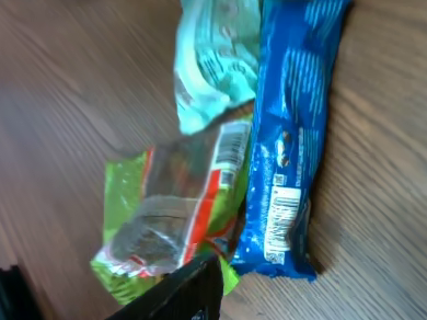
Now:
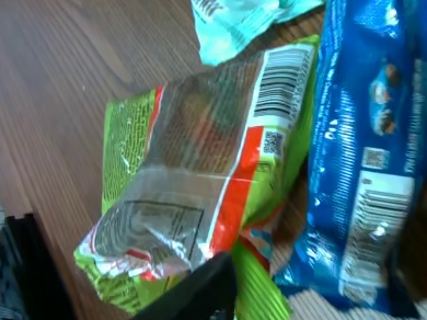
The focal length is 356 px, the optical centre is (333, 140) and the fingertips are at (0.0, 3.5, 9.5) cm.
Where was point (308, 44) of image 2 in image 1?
[247, 120]
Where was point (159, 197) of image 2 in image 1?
[158, 213]
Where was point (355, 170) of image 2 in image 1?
[270, 187]
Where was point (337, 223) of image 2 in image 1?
[261, 217]
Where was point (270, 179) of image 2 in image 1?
[225, 199]
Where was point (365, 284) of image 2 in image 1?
[278, 249]
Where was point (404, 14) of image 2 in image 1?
[291, 107]
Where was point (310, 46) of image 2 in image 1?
[249, 122]
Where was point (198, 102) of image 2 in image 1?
[179, 157]
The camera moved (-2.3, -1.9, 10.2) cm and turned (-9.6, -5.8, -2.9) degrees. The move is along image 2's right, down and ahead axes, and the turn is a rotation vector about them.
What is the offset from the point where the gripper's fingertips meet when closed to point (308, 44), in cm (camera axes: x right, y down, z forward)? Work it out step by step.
Match in image 1: (247, 120)
Lens distortion: small
Without the rotation = (247, 120) rotated by (9.6, 5.8, 2.9) degrees = (285, 56)
Shift in x = 285 - 308 = -23 px
Pixels from centre = 285 - 333 = -48 px
Depth = (focal length · move right - pixels from centre · move ahead) / shift = (356 · (-2.3) - (-48) · 10.2) / (-23) = (-818.8 - (-489.6)) / (-23) = -329.2 / (-23) = 14.3 cm
Right of the camera = (x - centre x) · depth / focal length = (308 - 333) · 14.3 / 356 = -1.0 cm
Down from the camera = (y - centre y) · depth / focal length = (44 - 140) · 14.3 / 356 = -3.9 cm
From the fingertips = (right, down, depth) - fingertips = (-1.0, -3.9, 14.3) - (0.0, 3.5, 9.5) = (-1.0, -7.4, 4.8) cm
Would the fingertips close on that exact spot? no
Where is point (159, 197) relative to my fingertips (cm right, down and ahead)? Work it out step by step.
Match in image 1: (158, 213)
Lens distortion: small
Without the rotation = (158, 213) rotated by (9.6, 5.8, 2.9) degrees = (202, 143)
Shift in y = 143 - 197 = -54 px
Pixels from centre = 143 - 140 = 3 px
Depth = (focal length · move down - pixels from centre · move ahead) / shift = (356 · (-1.9) - 3 · 10.2) / (-54) = (-676.4 - 30.6) / (-54) = -707 / (-54) = 13.1 cm
Right of the camera = (x - centre x) · depth / focal length = (159 - 333) · 13.1 / 356 = -6.4 cm
Down from the camera = (y - centre y) · depth / focal length = (197 - 140) · 13.1 / 356 = 2.1 cm
From the fingertips = (right, down, depth) - fingertips = (-6.4, 2.1, 13.1) - (0.0, 3.5, 9.5) = (-6.4, -1.4, 3.6) cm
Would the fingertips close on that exact spot? no
